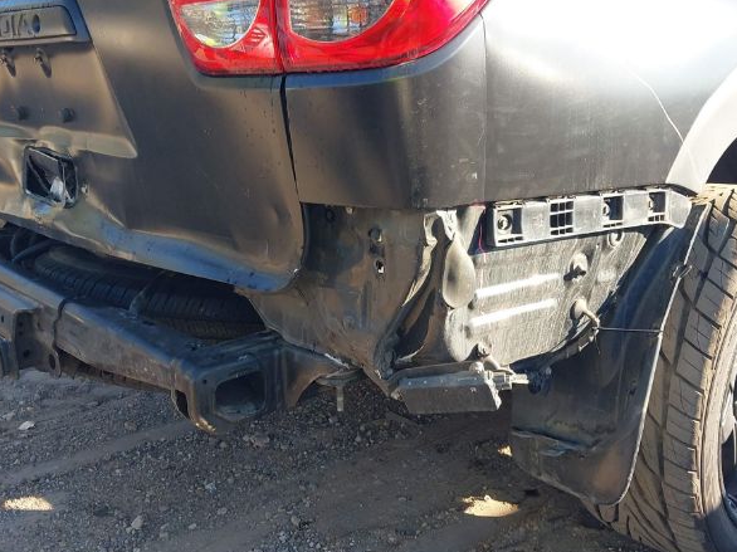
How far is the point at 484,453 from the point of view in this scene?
3.25 metres

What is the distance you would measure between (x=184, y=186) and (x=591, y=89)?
0.93 meters

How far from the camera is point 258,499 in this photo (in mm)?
2913

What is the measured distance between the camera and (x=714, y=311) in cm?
217

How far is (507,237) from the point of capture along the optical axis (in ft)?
5.59

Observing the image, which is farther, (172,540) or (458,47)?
(172,540)

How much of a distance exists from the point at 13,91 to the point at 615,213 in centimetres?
171

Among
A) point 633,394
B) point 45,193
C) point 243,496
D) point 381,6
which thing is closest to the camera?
point 381,6

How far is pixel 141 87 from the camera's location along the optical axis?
195cm

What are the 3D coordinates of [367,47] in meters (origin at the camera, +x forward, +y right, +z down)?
(1.53, 0.00, -0.41)

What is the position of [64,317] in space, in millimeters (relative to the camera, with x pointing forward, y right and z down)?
(2256, -823, 113)

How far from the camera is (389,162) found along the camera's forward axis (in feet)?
5.11

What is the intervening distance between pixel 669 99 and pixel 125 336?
1.39m

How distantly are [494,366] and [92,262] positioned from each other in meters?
1.41

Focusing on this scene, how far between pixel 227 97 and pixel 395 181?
0.43 m

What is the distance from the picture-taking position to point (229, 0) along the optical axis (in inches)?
65.1

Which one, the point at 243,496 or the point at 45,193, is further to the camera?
the point at 243,496

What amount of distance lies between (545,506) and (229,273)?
1554 mm

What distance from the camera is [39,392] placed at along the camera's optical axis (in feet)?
12.0

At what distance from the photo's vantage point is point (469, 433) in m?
3.39

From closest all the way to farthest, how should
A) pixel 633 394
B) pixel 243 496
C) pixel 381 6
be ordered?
pixel 381 6 → pixel 633 394 → pixel 243 496

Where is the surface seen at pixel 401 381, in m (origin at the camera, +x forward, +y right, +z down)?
(1.75, 0.07, 0.22)

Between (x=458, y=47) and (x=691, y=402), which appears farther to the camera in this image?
(x=691, y=402)
